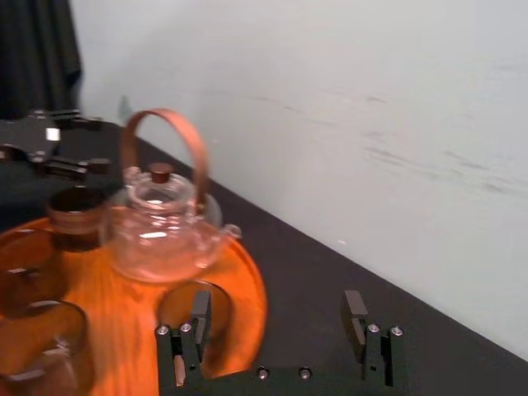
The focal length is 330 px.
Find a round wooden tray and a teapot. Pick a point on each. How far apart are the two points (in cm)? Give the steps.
Round wooden tray: at (118, 304), depth ≈ 33.8 cm
Teapot: at (169, 237), depth ≈ 34.8 cm
Gap in the image plane ≈ 8.7 cm
Depth gap = 34.8 - 33.8 = 1.0 cm
Total distance = sqrt(gap in the image plane^2 + depth gap^2) = sqrt(8.7^2 + 1.0^2) = 8.8 cm
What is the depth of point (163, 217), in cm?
35.0
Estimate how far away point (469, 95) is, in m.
0.331
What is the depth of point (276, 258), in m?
0.451
